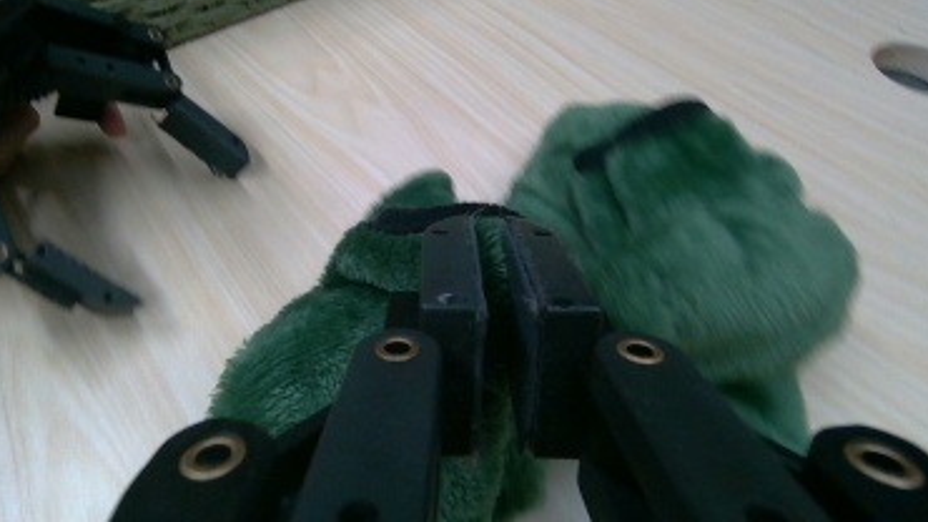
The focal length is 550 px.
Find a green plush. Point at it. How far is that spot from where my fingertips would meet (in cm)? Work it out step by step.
Where the fingertips would meet: pixel (473, 252), depth ≈ 11.2 cm
Green plush: pixel (718, 264), depth ≈ 16.6 cm
Ahead = object depth − fingertip depth = 16.6 − 11.2 = 5.4 cm
Right of the fingertips ≈ 7.9 cm
Down from the fingertips ≈ 0.7 cm
Distance = √(ahead² + right² + down²) = √(5.4² + 7.9² + 0.7²) = 9.6 cm
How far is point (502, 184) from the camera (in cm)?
25.9
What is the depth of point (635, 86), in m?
0.303
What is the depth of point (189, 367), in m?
0.205
